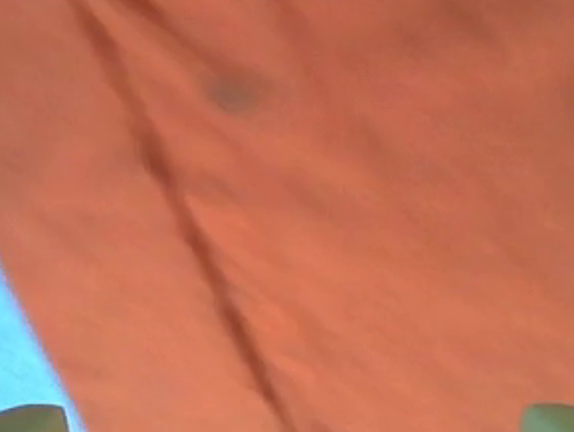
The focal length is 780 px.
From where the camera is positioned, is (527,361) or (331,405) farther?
(331,405)

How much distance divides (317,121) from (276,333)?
0.258 feet

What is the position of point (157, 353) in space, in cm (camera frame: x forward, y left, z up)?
(28.8, 4.7, -5.0)

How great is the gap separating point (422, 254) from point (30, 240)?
0.498 feet

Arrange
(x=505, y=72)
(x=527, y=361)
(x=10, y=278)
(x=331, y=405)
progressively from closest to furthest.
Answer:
(x=505, y=72) → (x=527, y=361) → (x=331, y=405) → (x=10, y=278)

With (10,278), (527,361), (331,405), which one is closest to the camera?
(527,361)

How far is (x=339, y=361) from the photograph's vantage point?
0.250 metres

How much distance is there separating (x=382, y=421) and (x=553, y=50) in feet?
0.437

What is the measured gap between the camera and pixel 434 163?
0.202 meters

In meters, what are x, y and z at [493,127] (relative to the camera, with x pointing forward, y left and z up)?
(0.191, -0.051, 0.022)

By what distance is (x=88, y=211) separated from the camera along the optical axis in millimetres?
269

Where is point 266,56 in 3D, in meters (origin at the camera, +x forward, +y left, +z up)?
(0.208, 0.006, 0.043)

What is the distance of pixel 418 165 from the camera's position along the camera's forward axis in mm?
205

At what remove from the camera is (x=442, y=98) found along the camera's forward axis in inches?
7.59

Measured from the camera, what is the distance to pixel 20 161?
27.1cm

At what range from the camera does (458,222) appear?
0.207m

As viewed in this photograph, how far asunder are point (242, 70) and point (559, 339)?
0.369ft

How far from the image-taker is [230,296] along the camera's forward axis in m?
0.257

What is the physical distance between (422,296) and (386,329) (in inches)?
0.73

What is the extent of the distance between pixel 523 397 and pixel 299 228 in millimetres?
80

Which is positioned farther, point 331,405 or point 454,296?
point 331,405

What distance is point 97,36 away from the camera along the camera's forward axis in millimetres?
230

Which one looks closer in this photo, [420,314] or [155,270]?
[420,314]
